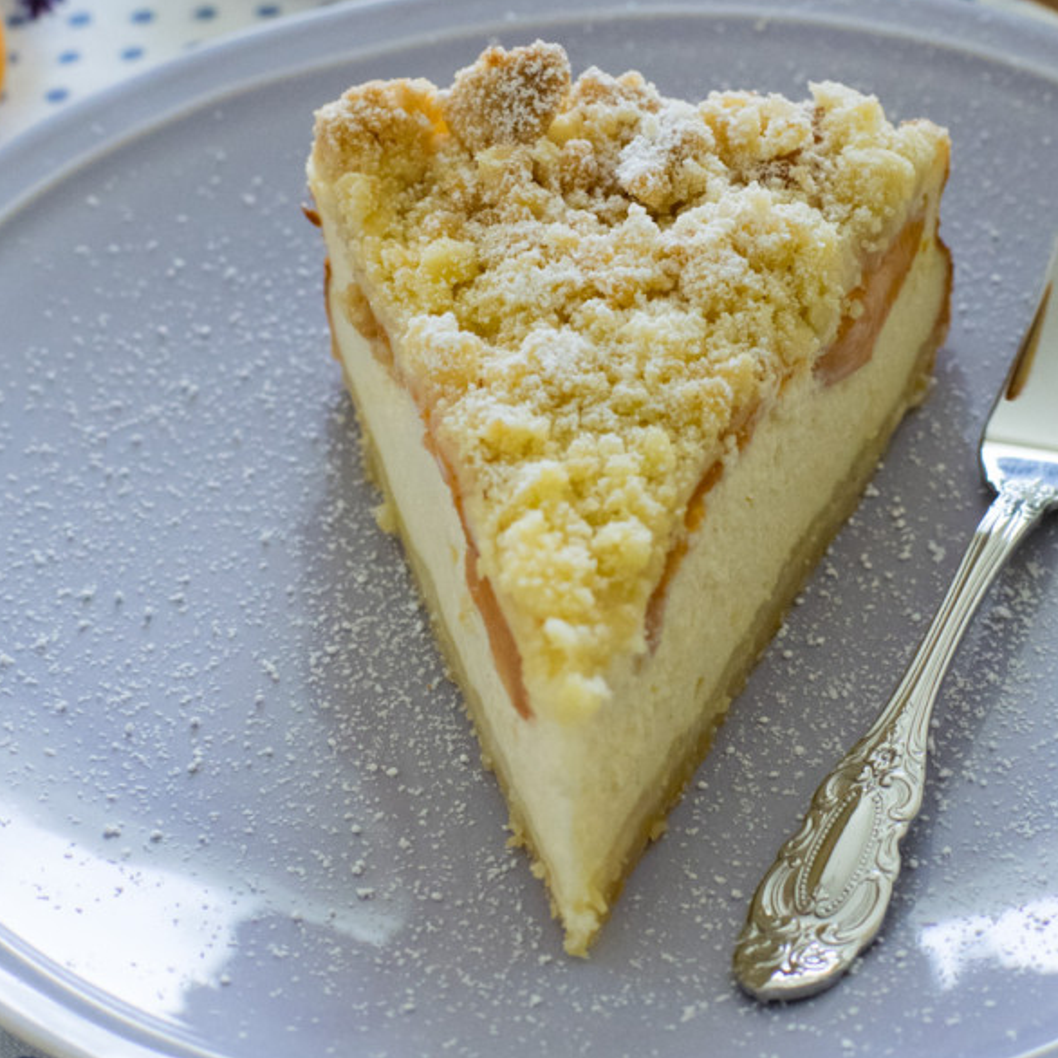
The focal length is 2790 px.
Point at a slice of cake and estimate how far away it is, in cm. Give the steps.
Location: (620, 396)
Opposite edges: (576, 950), (643, 78)
Apparent size = sqrt((643 - 576)**2 + (950 - 78)**2) = 875 px
Physical size ~ 11.1 cm
Distance from the camera = focal length * physical size / apparent size = 2790 * 11.1 / 875 = 35.4 cm
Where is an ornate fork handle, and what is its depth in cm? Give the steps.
Location: (871, 798)
Opposite edges: (770, 999), (1033, 481)
Apparent size = sqrt((1033 - 770)**2 + (999 - 481)**2) = 581 px
Physical size ~ 6.9 cm
Distance from the camera = focal length * physical size / apparent size = 2790 * 6.9 / 581 = 33.1 cm
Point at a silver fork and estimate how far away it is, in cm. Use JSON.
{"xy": [1028, 481], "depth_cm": 37.0}
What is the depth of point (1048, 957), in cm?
31.7
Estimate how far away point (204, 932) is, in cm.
32.6
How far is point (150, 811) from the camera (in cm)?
34.0
